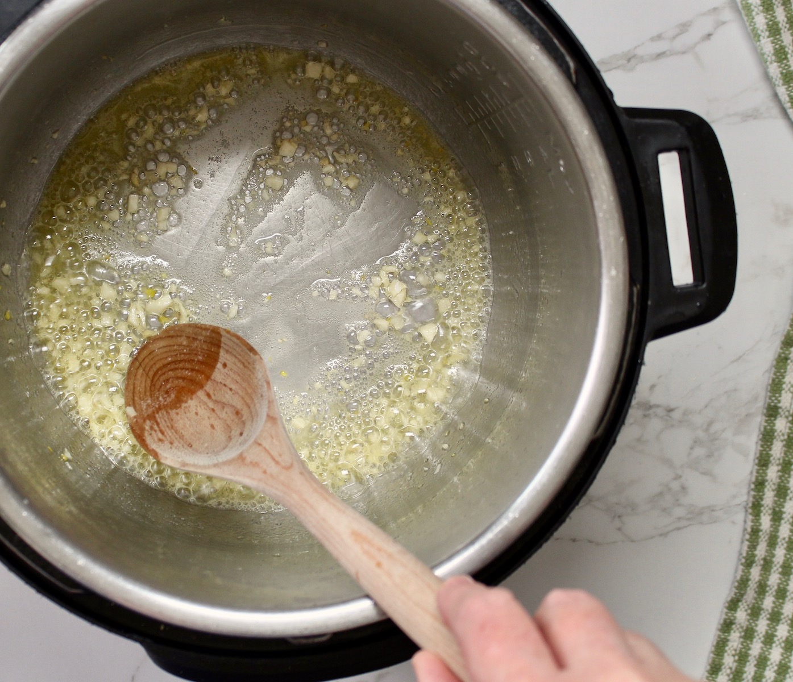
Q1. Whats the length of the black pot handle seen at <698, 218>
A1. approximately 8.8 cm

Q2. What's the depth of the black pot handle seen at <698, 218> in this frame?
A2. approximately 42.7 cm

